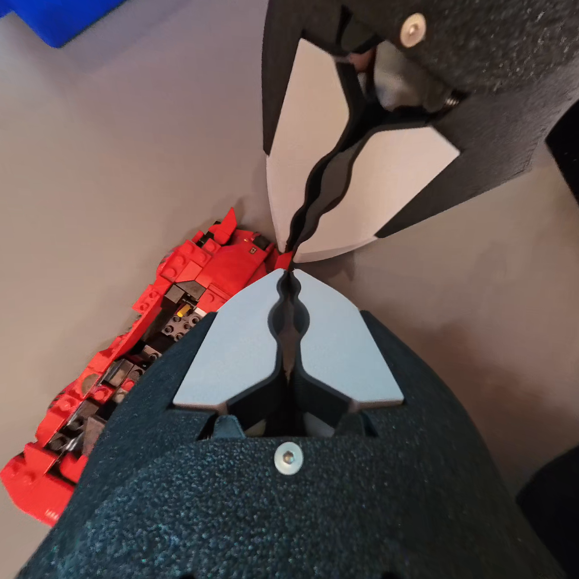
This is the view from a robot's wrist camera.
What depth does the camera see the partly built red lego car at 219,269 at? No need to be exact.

134 mm

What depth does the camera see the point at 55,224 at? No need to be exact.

147 mm

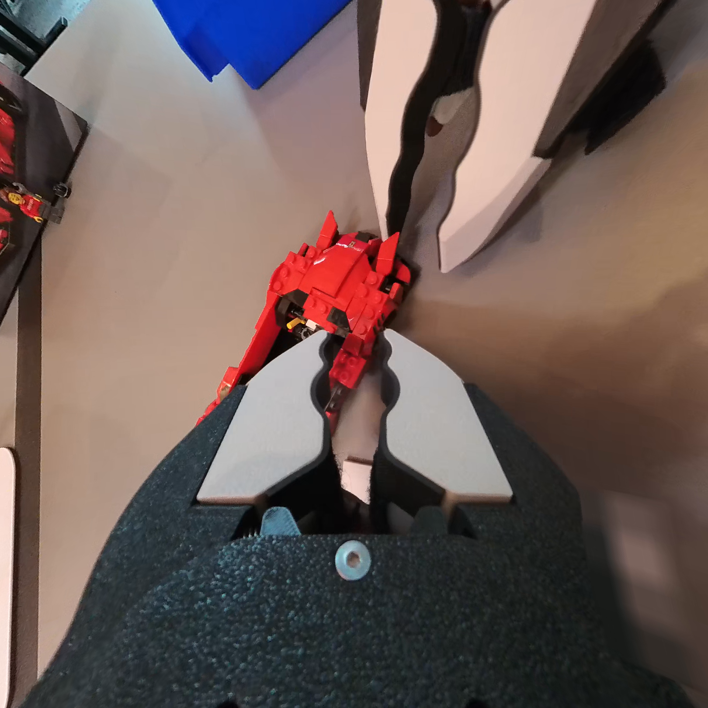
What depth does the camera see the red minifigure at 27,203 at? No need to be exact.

293 mm

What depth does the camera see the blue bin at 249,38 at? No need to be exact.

194 mm

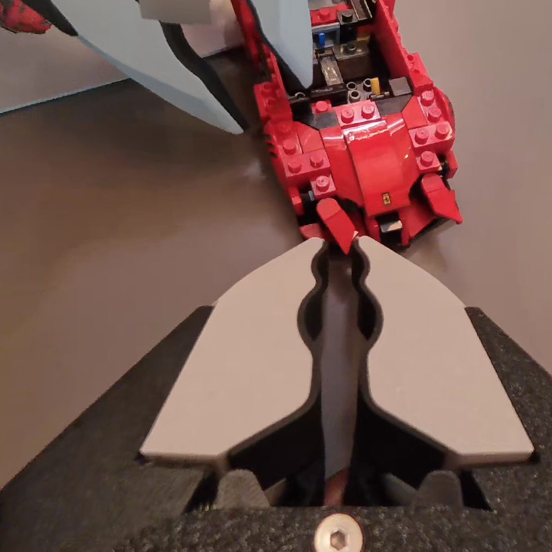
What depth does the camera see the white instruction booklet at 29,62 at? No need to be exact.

203 mm

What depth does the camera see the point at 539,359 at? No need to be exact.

130 mm

